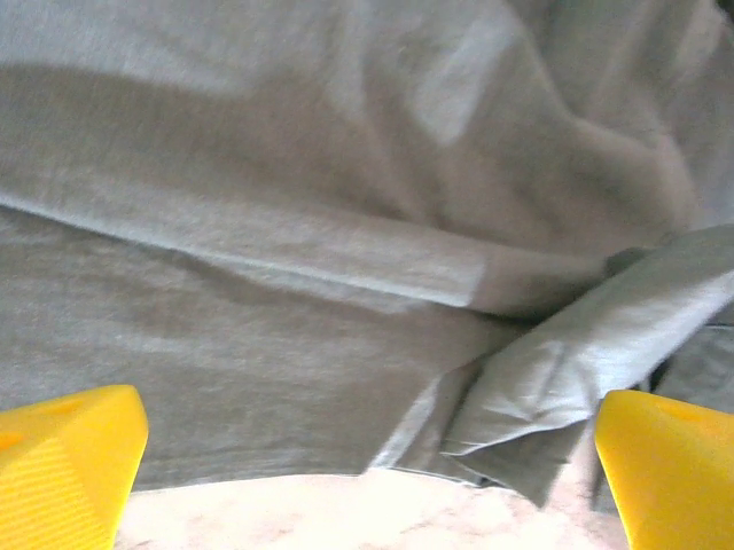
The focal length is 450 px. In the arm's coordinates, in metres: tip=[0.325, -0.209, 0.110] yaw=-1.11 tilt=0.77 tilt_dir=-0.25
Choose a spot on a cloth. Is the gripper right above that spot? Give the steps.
Cloth: pixel (322, 222)
Going straight down, the gripper lands at: (239, 355)
Offset right in the image ≈ 0.026 m
Offset up in the image ≈ 0.052 m
Image right, in the arm's axes = (cos(yaw), sin(yaw)) = (cos(-1.11), sin(-1.11)) = (0.445, -0.896)
Image up, in the arm's axes = (-sin(yaw), cos(yaw)) = (0.896, 0.445)
Move = offset right × image right + offset up × image up = 0.026 × (0.445, -0.896) + 0.052 × (0.896, 0.445) = (0.058, 0.000) m
Goal = tip + move = (0.325, -0.209) + (0.058, 0.000) = (0.383, -0.209) m
Distance to move = √(0.058² + 0.000²) = 0.058 m
Lined up (within 0.02 m)? 0.058 ≥ 0.02, so no
